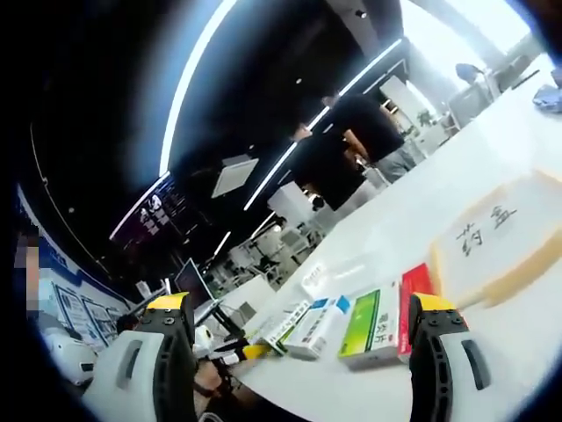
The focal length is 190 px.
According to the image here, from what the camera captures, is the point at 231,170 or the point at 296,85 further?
the point at 231,170

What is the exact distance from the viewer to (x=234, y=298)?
6.629ft

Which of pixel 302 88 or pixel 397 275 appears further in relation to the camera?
pixel 302 88

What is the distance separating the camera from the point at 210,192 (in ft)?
12.369

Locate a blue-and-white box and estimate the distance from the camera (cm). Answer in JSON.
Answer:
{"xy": [320, 326], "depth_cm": 26.7}

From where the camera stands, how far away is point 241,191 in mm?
4747

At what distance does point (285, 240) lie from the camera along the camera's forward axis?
4010 millimetres

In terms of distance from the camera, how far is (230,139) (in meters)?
2.980

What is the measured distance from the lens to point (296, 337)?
27.7cm

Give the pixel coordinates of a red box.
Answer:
(409, 295)

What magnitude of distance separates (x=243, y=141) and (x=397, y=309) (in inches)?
142.79

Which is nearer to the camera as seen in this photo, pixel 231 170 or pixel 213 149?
pixel 213 149

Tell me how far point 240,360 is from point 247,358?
1.9 cm

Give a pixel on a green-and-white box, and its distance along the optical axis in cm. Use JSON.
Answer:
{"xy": [371, 326], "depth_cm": 18.3}

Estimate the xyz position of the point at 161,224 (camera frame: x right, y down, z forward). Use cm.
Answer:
(-75.2, 5.7, 80.4)

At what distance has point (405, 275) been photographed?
22.9cm

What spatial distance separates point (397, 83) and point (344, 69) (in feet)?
5.379

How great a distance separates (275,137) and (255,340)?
397.8cm

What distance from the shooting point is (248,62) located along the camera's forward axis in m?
1.841

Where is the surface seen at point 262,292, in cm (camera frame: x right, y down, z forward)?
(-46.6, 99.6, 219.1)
